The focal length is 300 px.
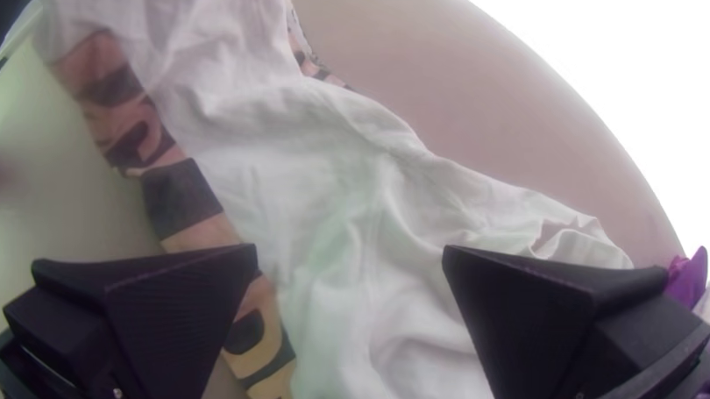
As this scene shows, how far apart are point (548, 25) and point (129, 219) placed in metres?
0.483

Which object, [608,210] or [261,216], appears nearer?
[261,216]

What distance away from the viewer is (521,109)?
0.226 m

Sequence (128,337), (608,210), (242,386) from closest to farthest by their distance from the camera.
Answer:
1. (128,337)
2. (242,386)
3. (608,210)

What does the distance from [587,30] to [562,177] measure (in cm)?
29.0

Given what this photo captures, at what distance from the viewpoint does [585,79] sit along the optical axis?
251 mm

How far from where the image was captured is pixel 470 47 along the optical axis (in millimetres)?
242

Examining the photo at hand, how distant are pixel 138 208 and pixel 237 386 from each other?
5.49 inches

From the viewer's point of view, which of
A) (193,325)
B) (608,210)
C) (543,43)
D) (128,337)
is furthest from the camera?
(543,43)

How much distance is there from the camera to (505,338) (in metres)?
0.067

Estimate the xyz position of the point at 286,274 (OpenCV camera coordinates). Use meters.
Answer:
(-0.035, 0.038, 0.148)

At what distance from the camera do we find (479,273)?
0.262ft

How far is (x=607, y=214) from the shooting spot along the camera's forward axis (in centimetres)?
20.3

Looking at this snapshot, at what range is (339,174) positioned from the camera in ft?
0.546

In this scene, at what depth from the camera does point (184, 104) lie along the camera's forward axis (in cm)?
16.5

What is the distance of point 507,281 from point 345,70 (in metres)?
0.203

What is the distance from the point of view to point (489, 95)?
0.743 ft

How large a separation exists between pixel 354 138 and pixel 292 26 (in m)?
0.135

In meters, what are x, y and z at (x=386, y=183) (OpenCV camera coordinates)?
(0.017, -0.008, 0.161)

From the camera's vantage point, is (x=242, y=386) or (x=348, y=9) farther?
(x=348, y=9)

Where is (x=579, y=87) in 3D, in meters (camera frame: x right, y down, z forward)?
(0.248, -0.117, 0.245)

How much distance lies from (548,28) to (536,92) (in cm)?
13.6

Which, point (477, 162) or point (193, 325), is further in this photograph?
point (477, 162)
